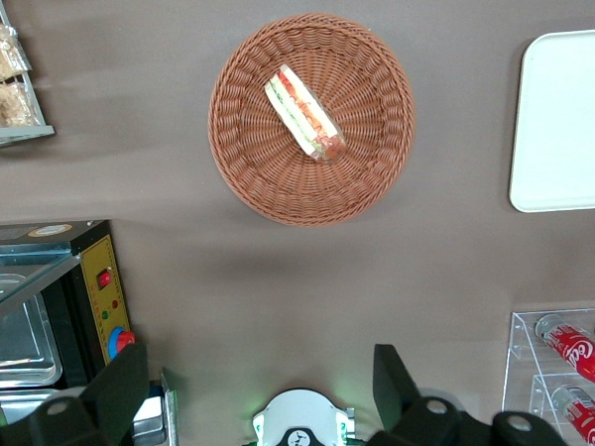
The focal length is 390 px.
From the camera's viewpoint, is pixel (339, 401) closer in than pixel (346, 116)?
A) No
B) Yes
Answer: A
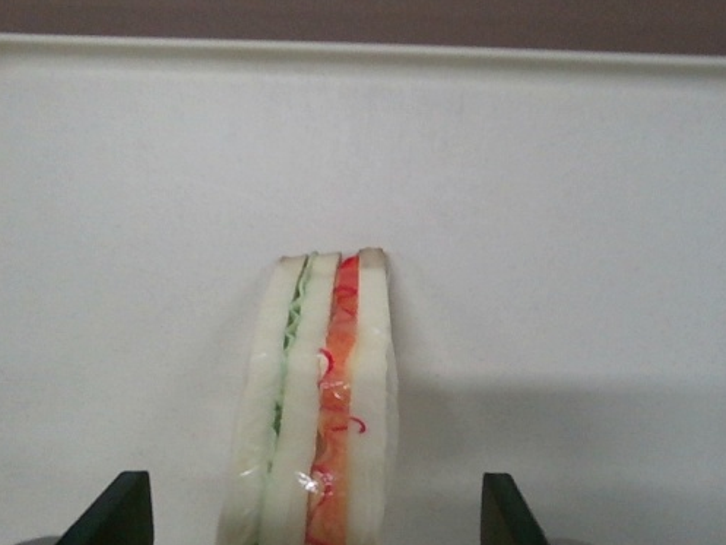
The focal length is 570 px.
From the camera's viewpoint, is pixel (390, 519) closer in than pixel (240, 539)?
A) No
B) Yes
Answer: A
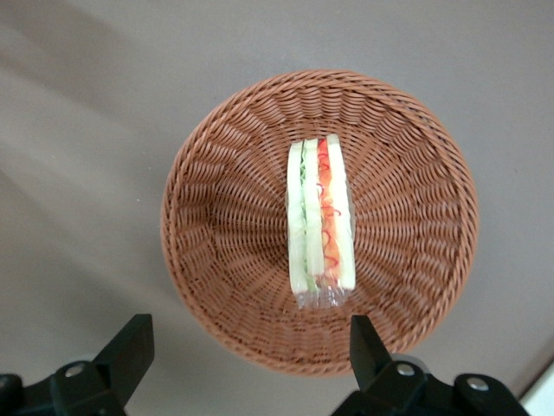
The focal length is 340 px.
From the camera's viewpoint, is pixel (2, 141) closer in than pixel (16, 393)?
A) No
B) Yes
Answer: A
